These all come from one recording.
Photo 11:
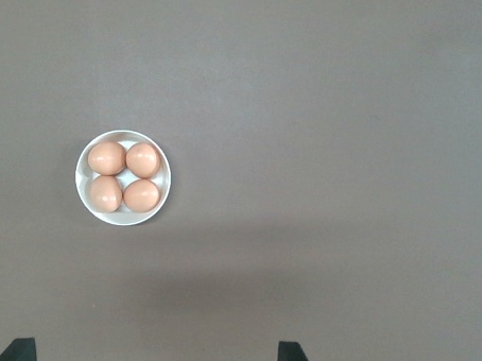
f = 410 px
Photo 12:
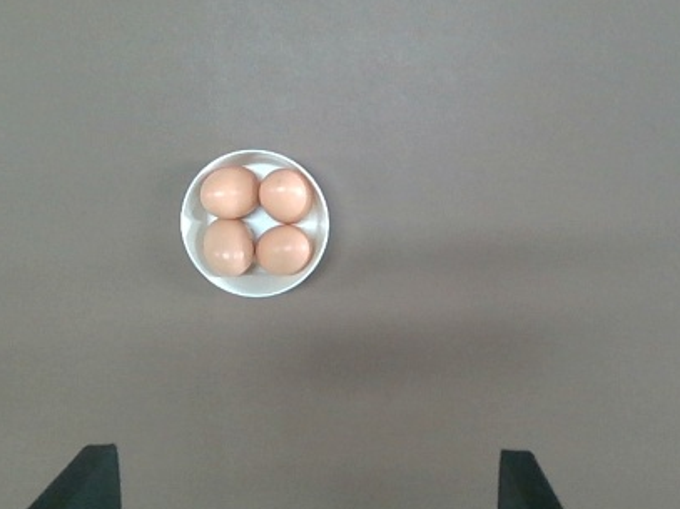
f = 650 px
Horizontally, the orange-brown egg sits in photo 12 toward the left.
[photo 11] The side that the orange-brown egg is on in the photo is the left.
